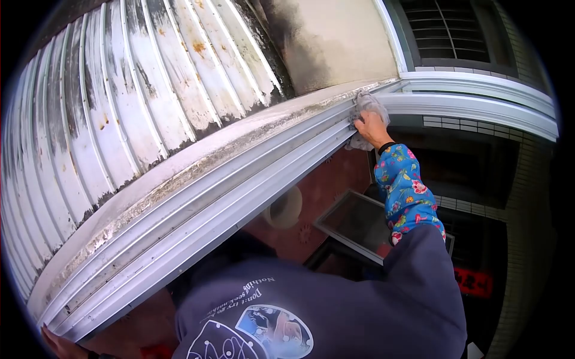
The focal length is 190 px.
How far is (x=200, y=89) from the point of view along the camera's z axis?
46.36 inches

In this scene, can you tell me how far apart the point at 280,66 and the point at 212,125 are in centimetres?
88.5

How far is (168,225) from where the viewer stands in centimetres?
24.6

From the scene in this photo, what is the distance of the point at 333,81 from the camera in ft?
4.012

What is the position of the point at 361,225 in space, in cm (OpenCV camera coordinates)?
(70.3, 35.5, 148.1)

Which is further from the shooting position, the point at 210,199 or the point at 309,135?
the point at 309,135

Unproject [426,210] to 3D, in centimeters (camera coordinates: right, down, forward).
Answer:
(25.2, 4.5, 24.5)

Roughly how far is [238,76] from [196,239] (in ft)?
4.807

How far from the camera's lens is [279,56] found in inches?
57.06

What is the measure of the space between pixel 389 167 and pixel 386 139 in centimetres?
7.6

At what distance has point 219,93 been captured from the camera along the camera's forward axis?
1.257m

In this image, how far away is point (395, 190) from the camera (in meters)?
0.306

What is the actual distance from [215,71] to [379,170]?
55.70 inches

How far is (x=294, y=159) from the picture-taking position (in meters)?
0.378

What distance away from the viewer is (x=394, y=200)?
30.8 cm

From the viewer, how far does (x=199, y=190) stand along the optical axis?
274 mm

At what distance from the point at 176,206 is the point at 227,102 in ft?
4.232

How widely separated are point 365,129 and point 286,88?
1420mm

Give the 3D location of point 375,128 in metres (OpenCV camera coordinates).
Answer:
(0.228, -0.134, 0.386)
